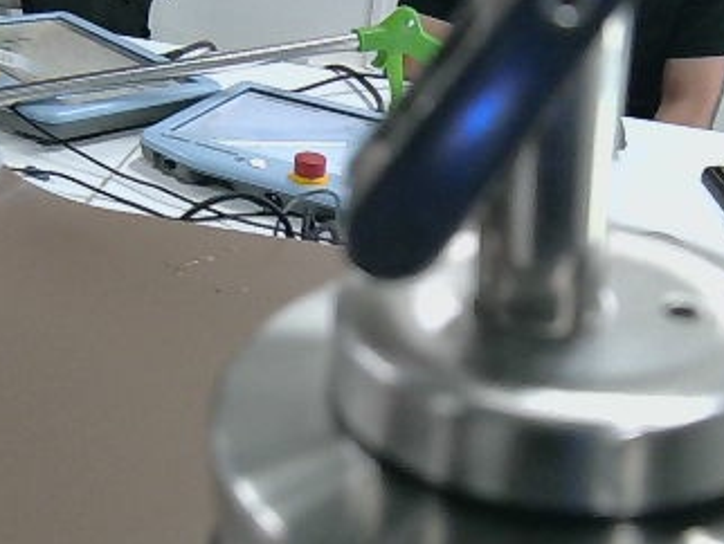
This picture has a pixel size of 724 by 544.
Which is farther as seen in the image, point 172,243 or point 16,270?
point 172,243

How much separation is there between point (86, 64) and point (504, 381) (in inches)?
40.99

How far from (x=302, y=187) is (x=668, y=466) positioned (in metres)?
0.77

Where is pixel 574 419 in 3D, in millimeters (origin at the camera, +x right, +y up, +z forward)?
(26, -18, 125)

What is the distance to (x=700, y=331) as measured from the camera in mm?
143

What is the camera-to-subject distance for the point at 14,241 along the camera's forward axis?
1.961 feet

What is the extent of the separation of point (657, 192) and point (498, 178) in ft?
3.26

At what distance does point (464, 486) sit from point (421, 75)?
0.168 ft

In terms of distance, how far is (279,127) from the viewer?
1019mm

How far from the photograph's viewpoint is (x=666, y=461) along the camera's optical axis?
0.12 m

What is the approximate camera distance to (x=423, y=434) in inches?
5.19

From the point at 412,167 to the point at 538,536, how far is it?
48 mm

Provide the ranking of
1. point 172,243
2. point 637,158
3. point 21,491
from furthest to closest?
point 637,158 → point 172,243 → point 21,491

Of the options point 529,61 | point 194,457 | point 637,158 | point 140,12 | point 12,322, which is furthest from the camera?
point 140,12

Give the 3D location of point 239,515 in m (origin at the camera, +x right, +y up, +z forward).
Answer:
(-0.016, -0.033, 0.138)

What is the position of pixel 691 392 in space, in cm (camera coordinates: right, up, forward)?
(4.1, -1.5, 12.9)

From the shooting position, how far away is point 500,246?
0.14 m

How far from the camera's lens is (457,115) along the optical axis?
12.2 centimetres

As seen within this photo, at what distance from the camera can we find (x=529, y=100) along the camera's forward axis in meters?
0.12

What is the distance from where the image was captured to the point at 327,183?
0.89 meters

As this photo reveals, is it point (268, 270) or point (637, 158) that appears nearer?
point (268, 270)

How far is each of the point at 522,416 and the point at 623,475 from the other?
1.4 cm

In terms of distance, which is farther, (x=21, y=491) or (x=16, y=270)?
(x=16, y=270)
